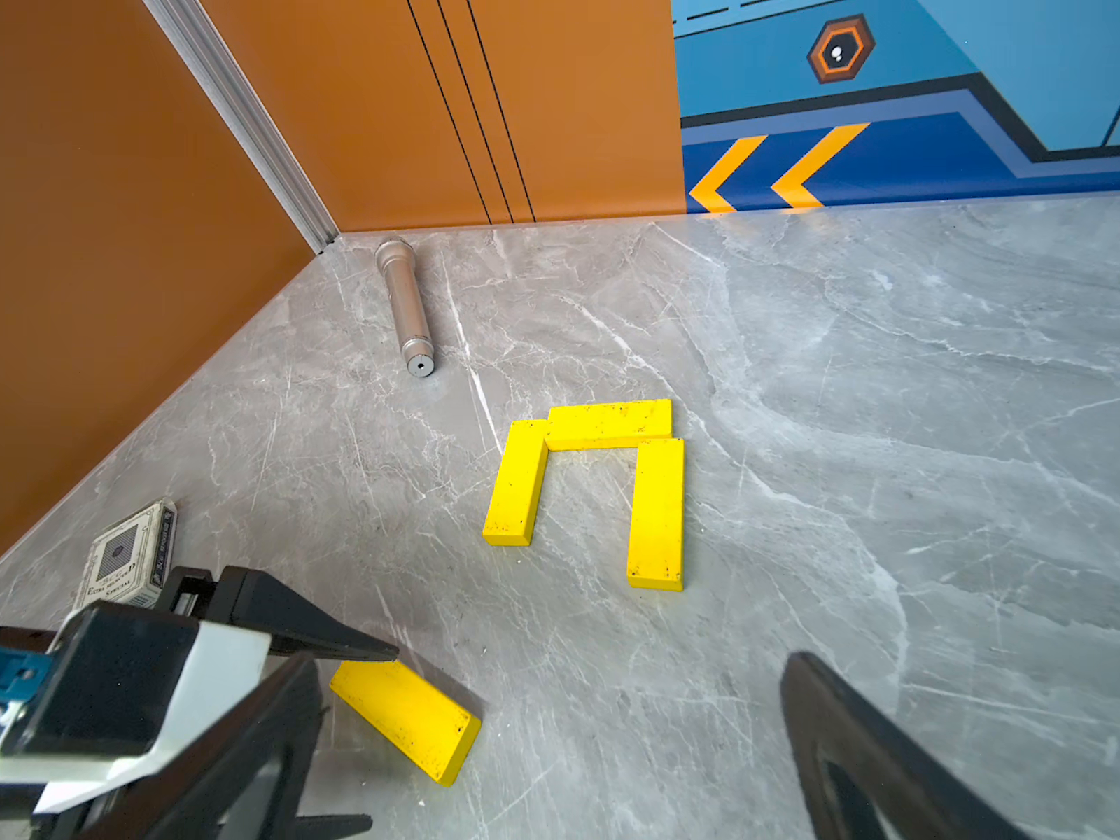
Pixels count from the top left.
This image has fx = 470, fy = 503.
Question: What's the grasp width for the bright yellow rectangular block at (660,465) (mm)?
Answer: 30 millimetres.

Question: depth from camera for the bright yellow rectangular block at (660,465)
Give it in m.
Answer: 0.301 metres.

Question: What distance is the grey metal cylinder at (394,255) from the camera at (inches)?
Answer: 21.9 inches.

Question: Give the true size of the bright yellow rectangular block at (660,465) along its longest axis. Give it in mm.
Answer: 90 millimetres.

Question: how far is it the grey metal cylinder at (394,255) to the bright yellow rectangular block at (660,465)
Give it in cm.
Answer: 41.3 centimetres.

